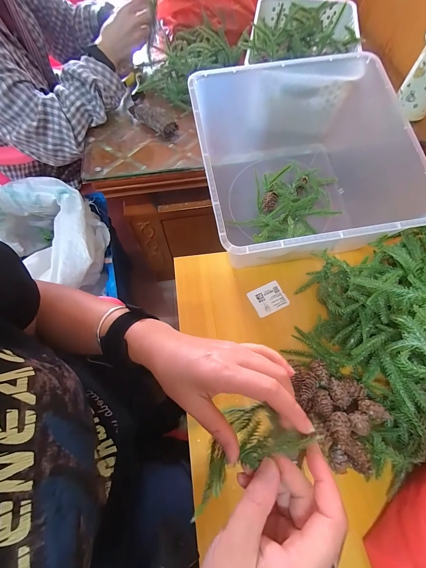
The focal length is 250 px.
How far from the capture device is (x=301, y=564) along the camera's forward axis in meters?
0.138

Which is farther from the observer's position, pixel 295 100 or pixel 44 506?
pixel 295 100

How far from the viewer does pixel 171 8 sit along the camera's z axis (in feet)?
2.353

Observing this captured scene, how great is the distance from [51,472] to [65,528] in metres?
0.039

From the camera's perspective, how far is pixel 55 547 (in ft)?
0.535

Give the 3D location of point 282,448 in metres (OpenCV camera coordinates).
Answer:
(0.050, 0.120, 0.175)

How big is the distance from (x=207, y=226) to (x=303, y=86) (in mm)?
377

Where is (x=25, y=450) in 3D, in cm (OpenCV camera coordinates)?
(-13.5, 12.0, 17.4)

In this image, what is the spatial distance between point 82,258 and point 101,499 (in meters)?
0.476

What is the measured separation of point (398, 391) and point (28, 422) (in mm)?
366

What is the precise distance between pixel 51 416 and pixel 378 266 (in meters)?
0.427

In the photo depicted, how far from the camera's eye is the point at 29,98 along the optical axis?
50.0 cm

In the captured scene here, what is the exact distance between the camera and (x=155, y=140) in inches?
21.50

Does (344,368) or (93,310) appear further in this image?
(344,368)

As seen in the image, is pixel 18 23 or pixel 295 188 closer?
pixel 295 188

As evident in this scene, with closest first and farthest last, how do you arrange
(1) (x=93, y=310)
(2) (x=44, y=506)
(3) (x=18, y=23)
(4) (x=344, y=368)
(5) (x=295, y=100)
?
(2) (x=44, y=506) < (1) (x=93, y=310) < (4) (x=344, y=368) < (5) (x=295, y=100) < (3) (x=18, y=23)

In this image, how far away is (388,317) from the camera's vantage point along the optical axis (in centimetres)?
31.3

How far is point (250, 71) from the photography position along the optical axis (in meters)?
0.393

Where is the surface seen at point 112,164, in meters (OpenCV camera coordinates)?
(-0.207, -0.244, 0.515)

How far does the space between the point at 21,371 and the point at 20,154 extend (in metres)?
0.657

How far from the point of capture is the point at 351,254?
0.458 meters

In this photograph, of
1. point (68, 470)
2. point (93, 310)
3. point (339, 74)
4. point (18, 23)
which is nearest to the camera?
point (68, 470)

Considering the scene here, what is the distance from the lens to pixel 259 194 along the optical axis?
0.457 metres
